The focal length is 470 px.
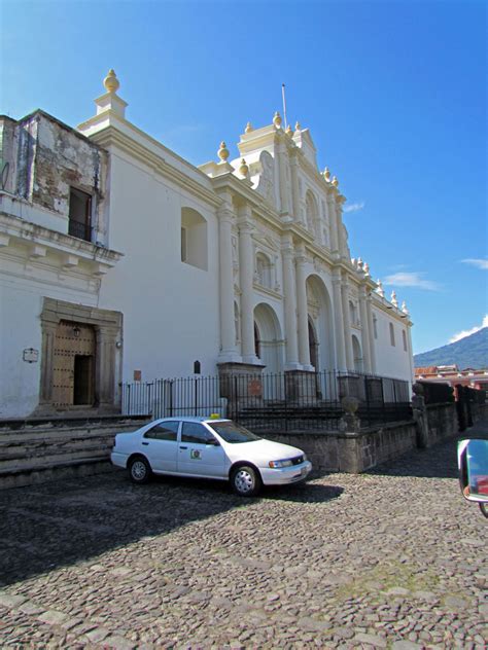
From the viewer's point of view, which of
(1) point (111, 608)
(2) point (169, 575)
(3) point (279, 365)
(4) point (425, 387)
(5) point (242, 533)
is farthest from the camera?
(3) point (279, 365)

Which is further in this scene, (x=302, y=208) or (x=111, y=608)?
(x=302, y=208)

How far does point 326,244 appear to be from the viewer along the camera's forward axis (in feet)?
97.0

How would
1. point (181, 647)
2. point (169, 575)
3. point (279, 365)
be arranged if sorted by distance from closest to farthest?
1. point (181, 647)
2. point (169, 575)
3. point (279, 365)

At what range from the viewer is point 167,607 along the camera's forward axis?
358cm

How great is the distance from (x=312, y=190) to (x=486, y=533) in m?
25.1

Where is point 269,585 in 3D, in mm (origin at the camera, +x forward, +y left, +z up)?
(3998, -215, -2226)

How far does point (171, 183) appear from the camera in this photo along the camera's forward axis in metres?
16.3

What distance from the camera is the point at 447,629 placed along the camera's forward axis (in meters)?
3.22

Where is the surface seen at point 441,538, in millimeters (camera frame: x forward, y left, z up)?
(5348, -2249, -2437)

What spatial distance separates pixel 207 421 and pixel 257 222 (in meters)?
14.4

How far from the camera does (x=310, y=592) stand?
3.84 metres

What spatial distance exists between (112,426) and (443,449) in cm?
1001

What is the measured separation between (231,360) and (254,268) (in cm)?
547

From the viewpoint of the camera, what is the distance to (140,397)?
1355 centimetres

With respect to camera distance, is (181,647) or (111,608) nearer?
(181,647)

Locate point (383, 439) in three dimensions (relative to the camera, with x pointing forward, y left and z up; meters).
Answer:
(11.52, -3.43, -2.82)

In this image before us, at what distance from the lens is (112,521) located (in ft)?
19.6

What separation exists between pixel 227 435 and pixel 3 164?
8.63 m

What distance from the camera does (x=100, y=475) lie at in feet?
30.7

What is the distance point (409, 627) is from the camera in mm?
3266

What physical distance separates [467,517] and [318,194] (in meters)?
25.2

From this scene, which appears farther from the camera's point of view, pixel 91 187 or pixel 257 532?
pixel 91 187
